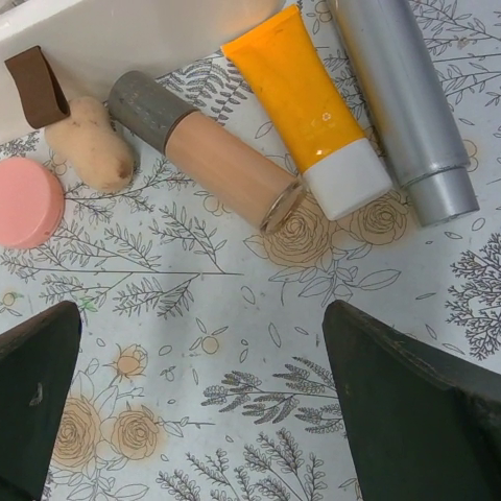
If a tool sweeps the silver-grey tube rightward in the camera image, does the silver-grey tube get closer to the beige bottle near x=256, y=188?
no
Suppose the image is mirrored so that its left and right trade places. Is the silver-grey tube then on the left or right side?
left
Scanning upward from the bottom edge of the image, which of the beige bottle near x=256, y=188 or the silver-grey tube do you hit first?
the beige bottle
